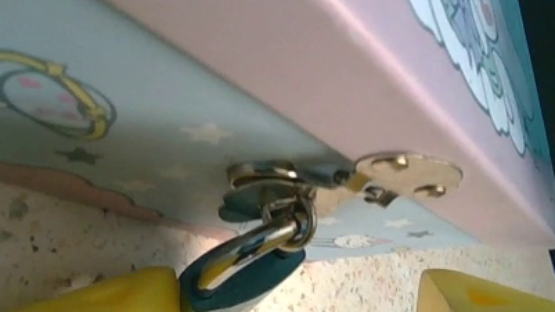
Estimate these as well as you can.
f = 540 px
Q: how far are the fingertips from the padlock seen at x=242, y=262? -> 0.5 in.
